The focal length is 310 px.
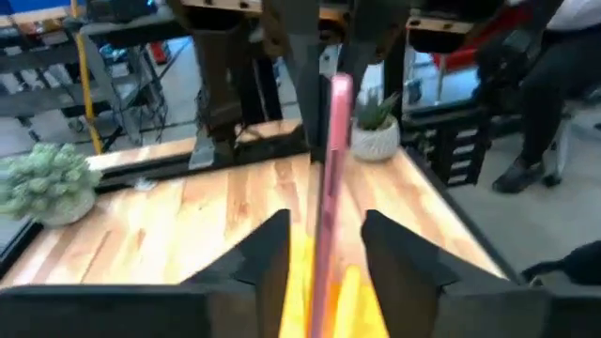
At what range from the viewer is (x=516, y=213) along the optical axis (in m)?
1.329

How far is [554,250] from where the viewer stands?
45.62 inches

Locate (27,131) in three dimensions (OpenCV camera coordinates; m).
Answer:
(-2.869, -0.419, 3.133)

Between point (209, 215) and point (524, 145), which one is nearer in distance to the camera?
point (209, 215)

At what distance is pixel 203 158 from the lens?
675mm

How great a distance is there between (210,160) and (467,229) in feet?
1.671

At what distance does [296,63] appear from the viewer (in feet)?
0.531

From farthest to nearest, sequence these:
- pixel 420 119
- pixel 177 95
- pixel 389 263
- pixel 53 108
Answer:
pixel 177 95, pixel 53 108, pixel 420 119, pixel 389 263

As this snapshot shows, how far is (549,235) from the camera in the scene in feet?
3.991

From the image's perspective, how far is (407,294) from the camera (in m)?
0.074

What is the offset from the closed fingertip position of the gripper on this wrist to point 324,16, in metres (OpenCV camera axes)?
(0.003, -0.112, 0.070)

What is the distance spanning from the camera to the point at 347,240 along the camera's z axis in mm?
465

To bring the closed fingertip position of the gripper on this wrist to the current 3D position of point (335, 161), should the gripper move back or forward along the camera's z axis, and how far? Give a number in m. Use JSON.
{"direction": "forward", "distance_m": 0.025}

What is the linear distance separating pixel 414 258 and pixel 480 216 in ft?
4.913

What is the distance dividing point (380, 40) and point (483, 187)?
1.576 metres

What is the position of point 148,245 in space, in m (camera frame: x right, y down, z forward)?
(-0.261, 0.124, 0.511)

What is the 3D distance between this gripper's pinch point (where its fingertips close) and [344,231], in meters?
0.383

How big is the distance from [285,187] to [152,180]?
30.1 centimetres

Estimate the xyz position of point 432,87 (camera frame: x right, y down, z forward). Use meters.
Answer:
(0.980, -0.640, 2.295)

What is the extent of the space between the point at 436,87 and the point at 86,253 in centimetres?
232.3

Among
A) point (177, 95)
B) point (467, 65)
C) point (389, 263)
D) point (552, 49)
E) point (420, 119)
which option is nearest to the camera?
point (389, 263)

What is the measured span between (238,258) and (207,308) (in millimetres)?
35

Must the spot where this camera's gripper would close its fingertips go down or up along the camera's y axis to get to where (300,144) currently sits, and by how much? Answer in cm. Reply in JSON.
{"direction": "up", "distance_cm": 8.2}

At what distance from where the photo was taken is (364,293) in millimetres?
371

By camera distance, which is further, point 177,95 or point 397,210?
point 177,95

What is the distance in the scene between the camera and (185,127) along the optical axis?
2.693 metres

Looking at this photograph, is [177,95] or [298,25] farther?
[177,95]
